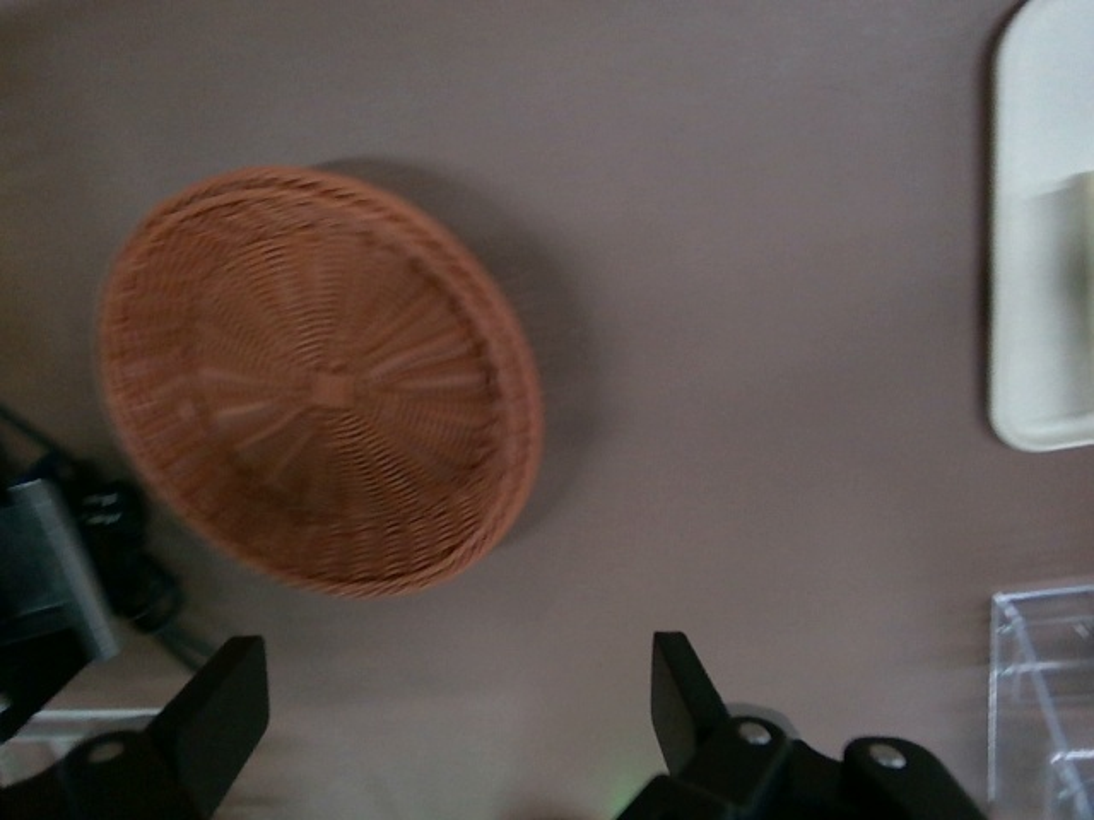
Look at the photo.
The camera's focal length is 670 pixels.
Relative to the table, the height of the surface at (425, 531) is 32 mm.
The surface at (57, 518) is 72 mm above the table.
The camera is 421 mm above the table.
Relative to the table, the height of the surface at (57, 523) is 72 mm.
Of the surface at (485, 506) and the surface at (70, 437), the surface at (70, 437) is lower.
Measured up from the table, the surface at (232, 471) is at 18 mm.
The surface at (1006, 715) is 0 mm above the table.
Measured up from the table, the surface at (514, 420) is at 58 mm.
